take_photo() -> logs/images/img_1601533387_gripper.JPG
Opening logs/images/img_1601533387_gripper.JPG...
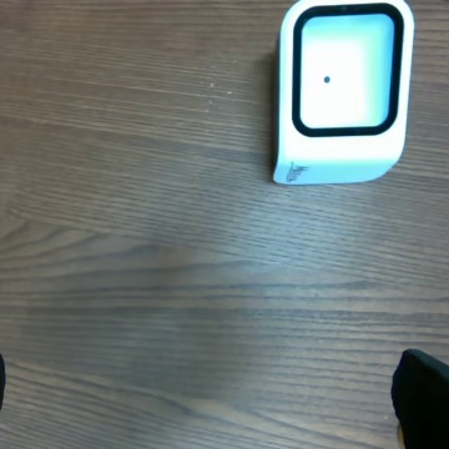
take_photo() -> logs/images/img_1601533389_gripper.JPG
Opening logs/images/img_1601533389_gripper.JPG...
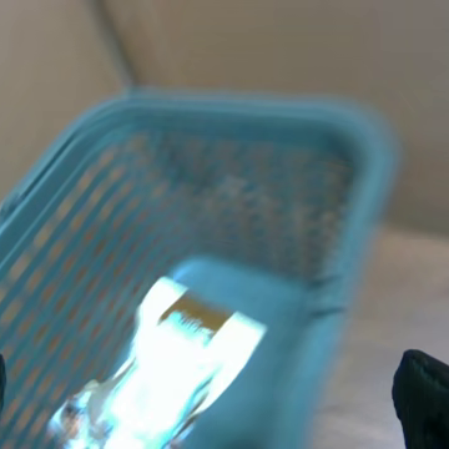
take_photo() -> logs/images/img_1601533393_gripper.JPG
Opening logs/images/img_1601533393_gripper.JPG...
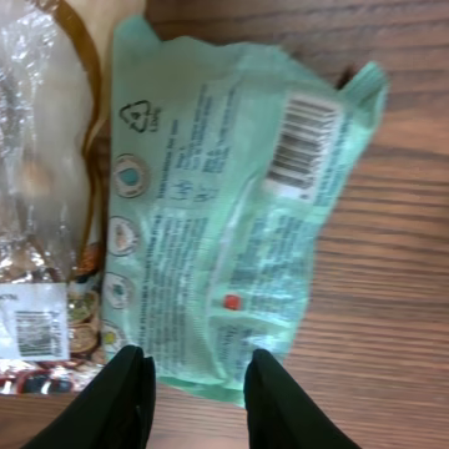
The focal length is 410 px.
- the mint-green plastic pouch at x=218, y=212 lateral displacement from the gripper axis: Right by 8 mm
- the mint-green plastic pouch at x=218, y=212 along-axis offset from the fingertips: 35 mm
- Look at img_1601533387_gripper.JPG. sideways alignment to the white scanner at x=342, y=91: Right by 101 mm
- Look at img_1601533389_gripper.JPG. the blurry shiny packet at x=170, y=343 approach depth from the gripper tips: 282 mm
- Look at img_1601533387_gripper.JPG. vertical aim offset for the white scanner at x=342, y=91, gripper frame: Up by 33 mm
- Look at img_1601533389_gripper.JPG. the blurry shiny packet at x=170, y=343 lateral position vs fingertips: Left by 28 mm
